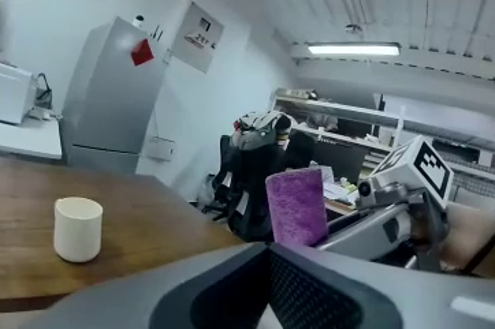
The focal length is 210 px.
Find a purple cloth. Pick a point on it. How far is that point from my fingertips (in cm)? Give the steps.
Where the fingertips would meet: at (278, 235), depth ~ 11.0 cm
Purple cloth: at (296, 199), depth ~ 16.6 cm
Ahead = object depth - fingertip depth = 16.6 - 11.0 = 5.6 cm
Right of the fingertips ~ 1.9 cm
Down from the fingertips ~ -0.4 cm
Distance = sqrt(ahead**2 + right**2 + down**2) = sqrt(5.6**2 + 1.9**2 + (-0.4)**2) = 5.9 cm
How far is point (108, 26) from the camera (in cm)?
104.6
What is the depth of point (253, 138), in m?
1.300
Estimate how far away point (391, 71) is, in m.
3.107
